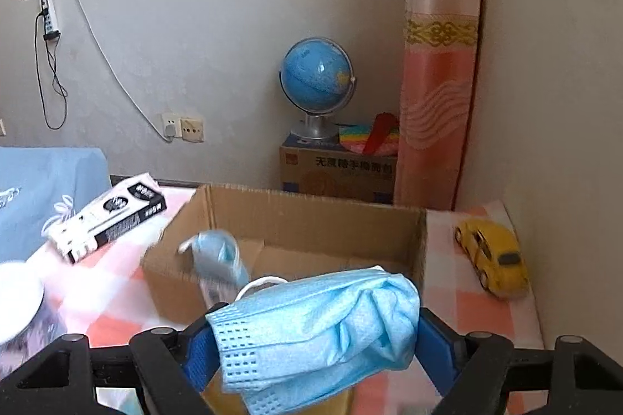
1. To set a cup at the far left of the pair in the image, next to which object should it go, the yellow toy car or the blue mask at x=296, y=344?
the blue mask
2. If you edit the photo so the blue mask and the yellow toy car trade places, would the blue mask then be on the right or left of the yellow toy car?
right
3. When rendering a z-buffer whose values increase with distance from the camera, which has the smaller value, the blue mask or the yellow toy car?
the blue mask
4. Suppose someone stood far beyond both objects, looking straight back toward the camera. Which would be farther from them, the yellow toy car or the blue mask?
the blue mask
